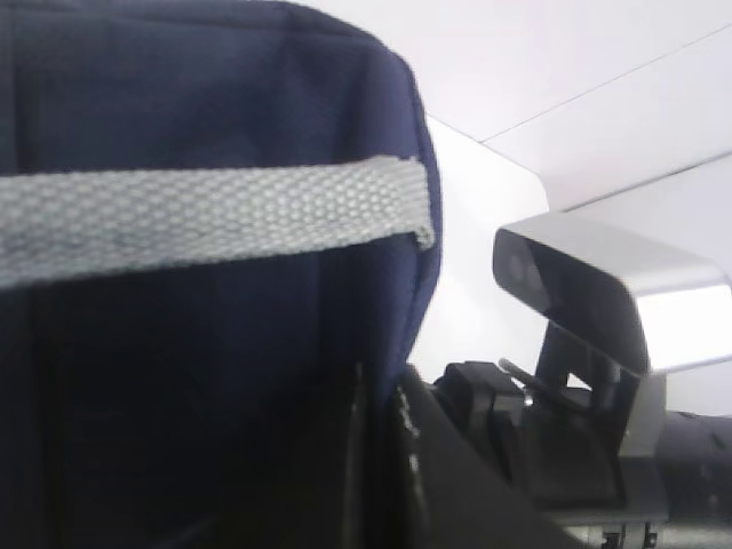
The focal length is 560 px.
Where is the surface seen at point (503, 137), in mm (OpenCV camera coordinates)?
(184, -158, 754)

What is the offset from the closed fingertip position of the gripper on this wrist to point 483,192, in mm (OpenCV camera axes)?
(153, -119, 627)

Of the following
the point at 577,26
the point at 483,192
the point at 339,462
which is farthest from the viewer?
the point at 483,192

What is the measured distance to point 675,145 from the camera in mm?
819

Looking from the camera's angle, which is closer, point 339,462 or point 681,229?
point 339,462

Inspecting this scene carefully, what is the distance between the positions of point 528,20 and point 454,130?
20.9cm

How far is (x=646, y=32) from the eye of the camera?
1.887 ft

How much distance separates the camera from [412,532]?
6.3 centimetres

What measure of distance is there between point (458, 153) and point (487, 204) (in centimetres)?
8.0

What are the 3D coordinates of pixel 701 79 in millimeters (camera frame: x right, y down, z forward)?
(393, -207, 665)

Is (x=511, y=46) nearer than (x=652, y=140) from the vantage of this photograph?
Yes

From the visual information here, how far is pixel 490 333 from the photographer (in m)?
0.661

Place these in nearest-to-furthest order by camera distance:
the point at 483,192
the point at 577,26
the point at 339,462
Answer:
1. the point at 339,462
2. the point at 577,26
3. the point at 483,192

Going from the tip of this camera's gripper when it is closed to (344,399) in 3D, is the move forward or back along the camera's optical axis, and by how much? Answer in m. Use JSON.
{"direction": "back", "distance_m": 0.023}

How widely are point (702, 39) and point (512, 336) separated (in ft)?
1.262

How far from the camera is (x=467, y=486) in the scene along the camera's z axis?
7.3cm

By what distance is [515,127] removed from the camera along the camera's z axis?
72.9 cm

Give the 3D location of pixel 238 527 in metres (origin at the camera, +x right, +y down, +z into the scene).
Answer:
(-0.014, 0.031, 0.064)

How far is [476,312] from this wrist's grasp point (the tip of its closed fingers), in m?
0.548

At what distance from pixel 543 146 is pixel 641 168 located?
7.85 inches

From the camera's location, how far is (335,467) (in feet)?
0.256

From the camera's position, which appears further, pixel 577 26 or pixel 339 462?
pixel 577 26

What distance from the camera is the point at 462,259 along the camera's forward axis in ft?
2.167

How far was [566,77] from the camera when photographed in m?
0.636

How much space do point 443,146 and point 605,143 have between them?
0.854 feet

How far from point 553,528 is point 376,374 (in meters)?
0.049
